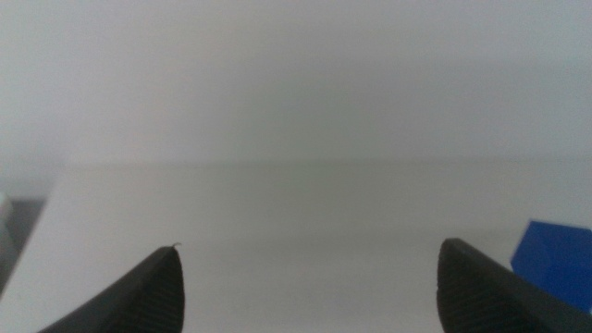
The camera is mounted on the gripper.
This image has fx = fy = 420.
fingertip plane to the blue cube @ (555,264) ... 18 cm
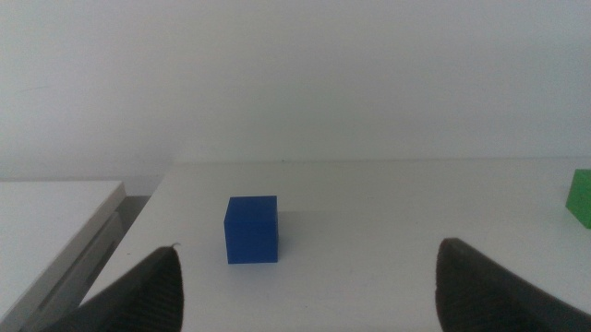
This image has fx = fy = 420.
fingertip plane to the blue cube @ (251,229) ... 26 cm
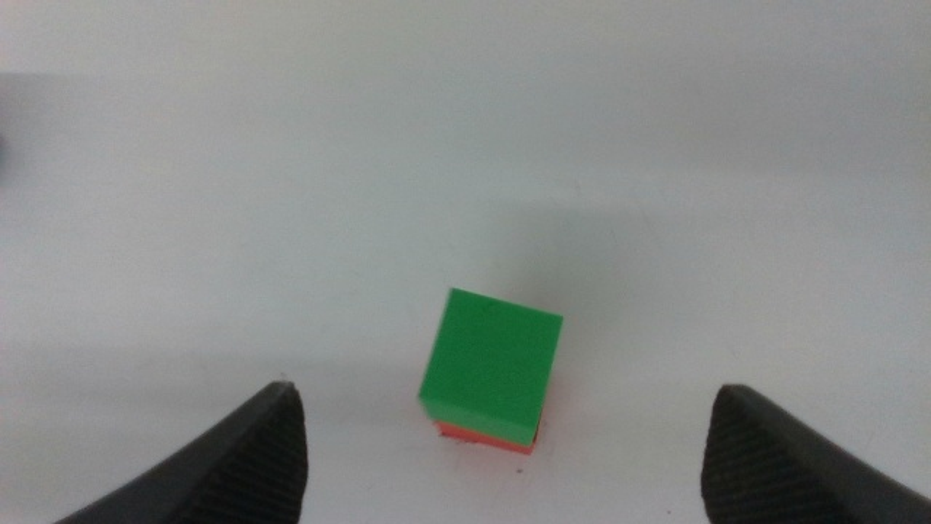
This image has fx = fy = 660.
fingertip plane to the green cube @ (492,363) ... 14 cm
